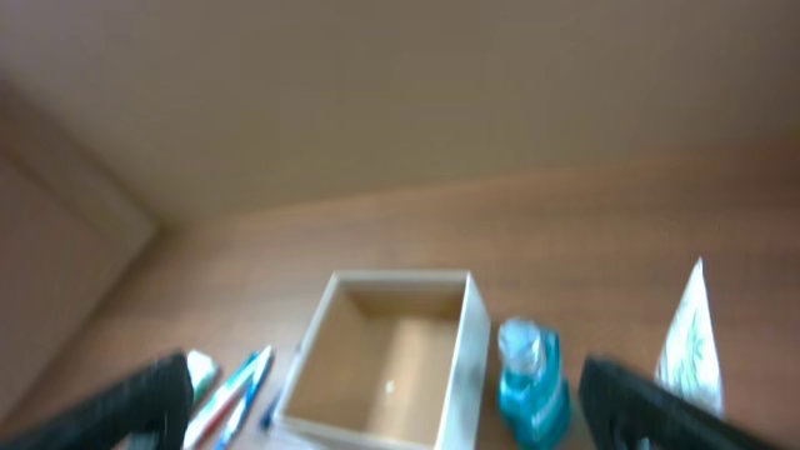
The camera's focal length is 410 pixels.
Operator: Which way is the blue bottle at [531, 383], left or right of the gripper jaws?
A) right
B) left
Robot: A)
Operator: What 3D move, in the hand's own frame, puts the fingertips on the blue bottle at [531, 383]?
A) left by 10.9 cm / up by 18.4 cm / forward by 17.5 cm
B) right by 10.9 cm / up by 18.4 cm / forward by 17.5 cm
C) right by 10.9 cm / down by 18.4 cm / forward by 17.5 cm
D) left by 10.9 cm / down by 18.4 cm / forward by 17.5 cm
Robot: C)
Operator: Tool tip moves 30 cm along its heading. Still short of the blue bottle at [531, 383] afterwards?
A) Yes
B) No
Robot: B)
